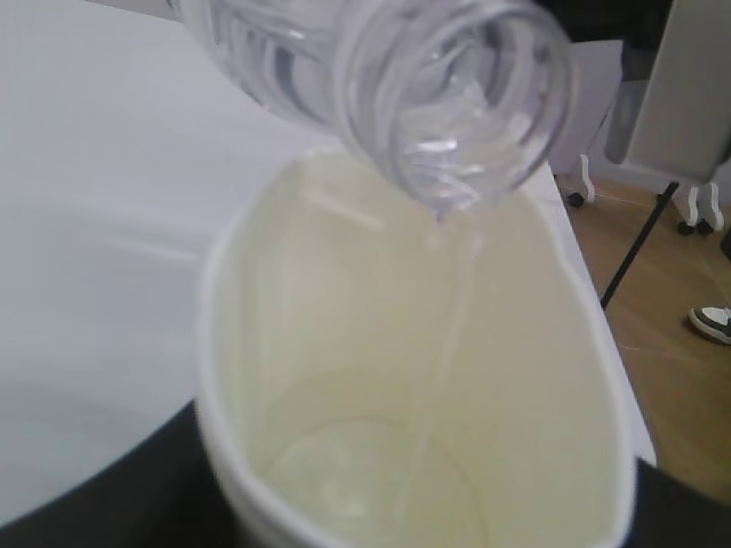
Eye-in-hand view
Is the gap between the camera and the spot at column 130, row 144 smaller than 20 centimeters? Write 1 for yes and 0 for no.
0
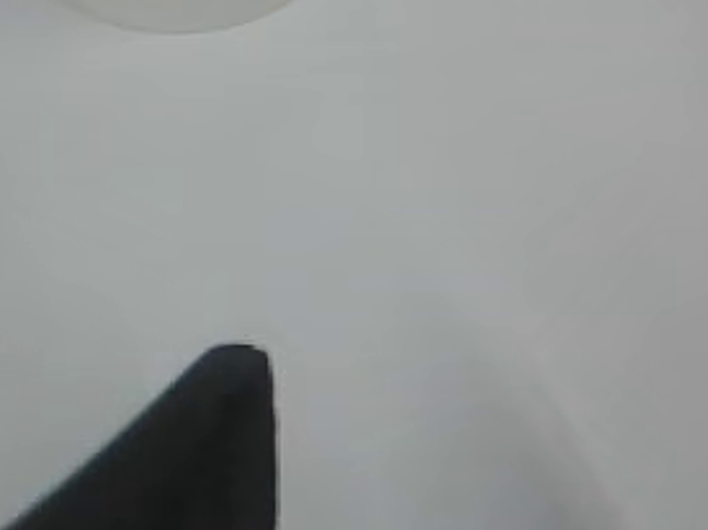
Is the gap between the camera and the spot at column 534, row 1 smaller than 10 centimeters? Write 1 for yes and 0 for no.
0
